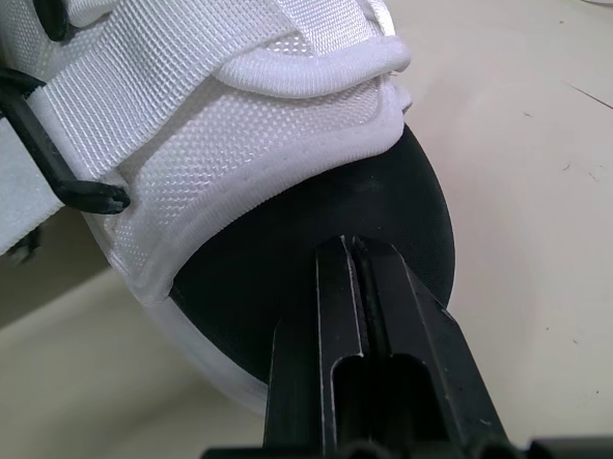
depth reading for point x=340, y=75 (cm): 8.4
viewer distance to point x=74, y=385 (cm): 8.8
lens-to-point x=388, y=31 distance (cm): 10.1
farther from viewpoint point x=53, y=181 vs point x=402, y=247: point x=402, y=247
